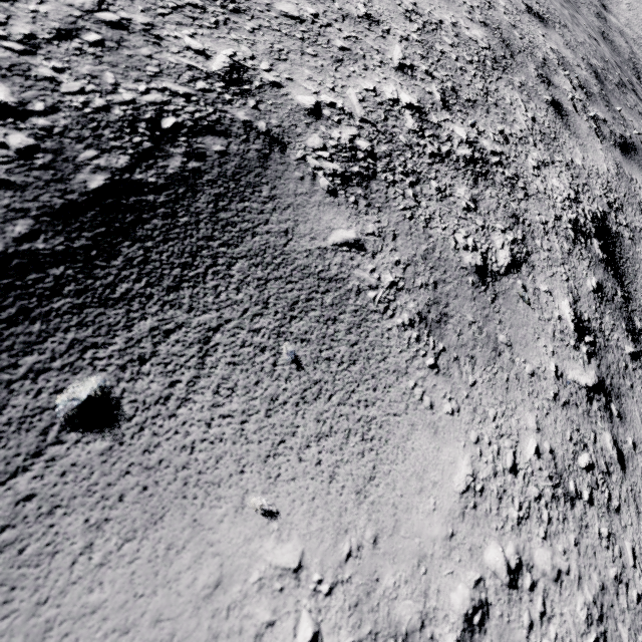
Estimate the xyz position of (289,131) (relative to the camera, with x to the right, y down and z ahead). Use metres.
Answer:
(-0.09, -0.52, 0.88)

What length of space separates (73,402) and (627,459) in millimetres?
1484

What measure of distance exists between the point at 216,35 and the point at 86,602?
1248mm

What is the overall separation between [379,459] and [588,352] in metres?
1.03

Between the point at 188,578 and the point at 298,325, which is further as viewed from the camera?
the point at 298,325

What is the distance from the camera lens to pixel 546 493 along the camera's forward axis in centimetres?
81

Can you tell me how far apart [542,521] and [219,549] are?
753mm

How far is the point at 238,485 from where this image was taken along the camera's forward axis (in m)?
0.50

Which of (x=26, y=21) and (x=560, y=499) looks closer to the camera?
(x=26, y=21)

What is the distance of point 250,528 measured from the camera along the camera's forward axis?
49 cm

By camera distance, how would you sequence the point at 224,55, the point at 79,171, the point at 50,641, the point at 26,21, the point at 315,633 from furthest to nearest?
1. the point at 224,55
2. the point at 26,21
3. the point at 79,171
4. the point at 315,633
5. the point at 50,641

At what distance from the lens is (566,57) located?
11.2ft

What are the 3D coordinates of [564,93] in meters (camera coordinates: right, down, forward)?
(2.03, -1.90, 2.68)

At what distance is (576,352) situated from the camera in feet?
3.73

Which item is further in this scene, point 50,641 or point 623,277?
point 623,277

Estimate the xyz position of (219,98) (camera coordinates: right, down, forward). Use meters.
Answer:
(-0.26, -0.56, 0.81)

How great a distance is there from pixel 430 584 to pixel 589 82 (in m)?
5.00

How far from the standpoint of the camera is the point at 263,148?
81cm

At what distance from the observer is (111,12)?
756 millimetres

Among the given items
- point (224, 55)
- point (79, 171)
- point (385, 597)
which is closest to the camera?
point (385, 597)

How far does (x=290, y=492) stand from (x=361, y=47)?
5.20 ft

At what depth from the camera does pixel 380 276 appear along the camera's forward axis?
0.83 m

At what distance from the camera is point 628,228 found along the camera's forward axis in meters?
2.03
